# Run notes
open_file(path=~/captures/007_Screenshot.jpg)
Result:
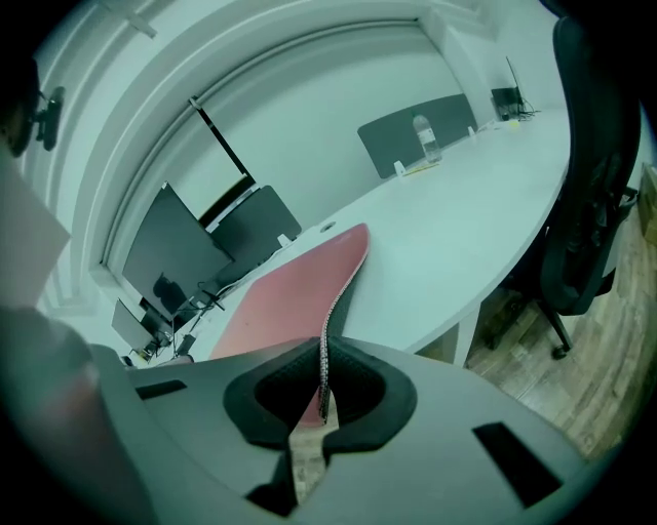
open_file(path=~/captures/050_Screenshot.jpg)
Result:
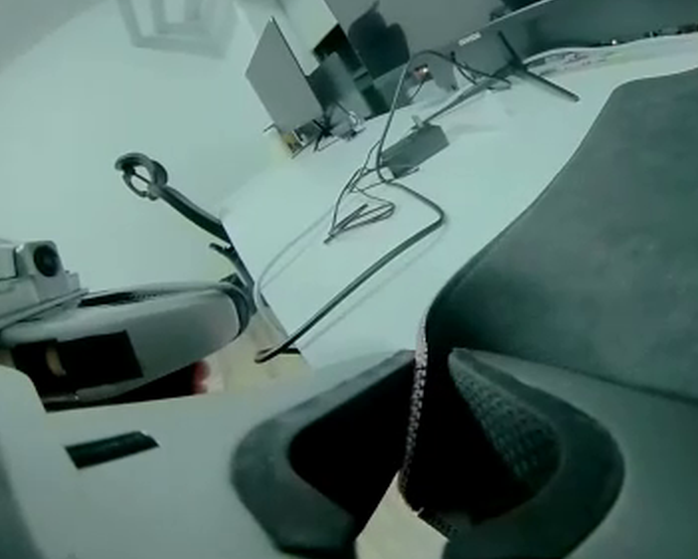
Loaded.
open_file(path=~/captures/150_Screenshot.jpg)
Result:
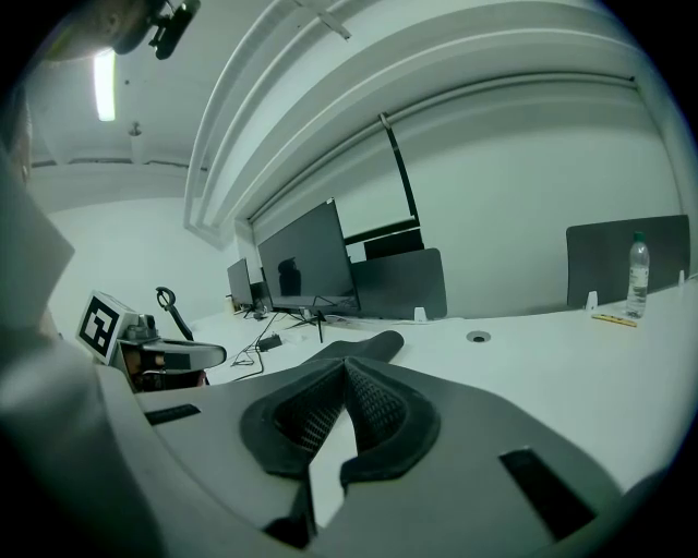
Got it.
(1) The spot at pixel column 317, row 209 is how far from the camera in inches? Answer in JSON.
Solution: {"value_in": 21}
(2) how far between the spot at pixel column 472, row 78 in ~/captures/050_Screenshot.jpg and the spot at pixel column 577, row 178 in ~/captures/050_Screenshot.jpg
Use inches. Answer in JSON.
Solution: {"value_in": 20}
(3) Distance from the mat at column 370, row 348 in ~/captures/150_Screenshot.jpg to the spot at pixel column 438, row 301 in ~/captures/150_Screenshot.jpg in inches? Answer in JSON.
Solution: {"value_in": 11}
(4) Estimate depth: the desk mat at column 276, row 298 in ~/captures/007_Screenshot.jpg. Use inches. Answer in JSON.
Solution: {"value_in": 14}
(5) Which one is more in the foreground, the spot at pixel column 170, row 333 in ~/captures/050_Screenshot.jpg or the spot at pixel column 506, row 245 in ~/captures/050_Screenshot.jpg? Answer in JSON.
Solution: {"value": "spot at pixel column 170, row 333 in ~/captures/050_Screenshot.jpg"}
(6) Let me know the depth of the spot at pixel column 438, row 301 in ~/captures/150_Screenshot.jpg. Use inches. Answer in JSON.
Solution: {"value_in": 20}
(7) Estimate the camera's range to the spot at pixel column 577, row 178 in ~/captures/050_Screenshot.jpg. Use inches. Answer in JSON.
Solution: {"value_in": 6}
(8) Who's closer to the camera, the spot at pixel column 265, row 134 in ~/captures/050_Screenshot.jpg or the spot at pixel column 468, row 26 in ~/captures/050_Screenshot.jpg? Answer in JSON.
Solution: {"value": "spot at pixel column 468, row 26 in ~/captures/050_Screenshot.jpg"}
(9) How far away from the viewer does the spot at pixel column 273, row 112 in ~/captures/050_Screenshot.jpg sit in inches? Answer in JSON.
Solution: {"value_in": 52}
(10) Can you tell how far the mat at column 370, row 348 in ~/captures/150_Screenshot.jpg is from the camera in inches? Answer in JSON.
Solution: {"value_in": 15}
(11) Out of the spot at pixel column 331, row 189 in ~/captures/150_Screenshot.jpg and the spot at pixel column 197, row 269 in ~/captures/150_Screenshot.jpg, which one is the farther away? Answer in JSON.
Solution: {"value": "spot at pixel column 197, row 269 in ~/captures/150_Screenshot.jpg"}
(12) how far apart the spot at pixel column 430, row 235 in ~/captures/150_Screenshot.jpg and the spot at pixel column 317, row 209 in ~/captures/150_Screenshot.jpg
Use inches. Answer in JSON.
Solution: {"value_in": 22}
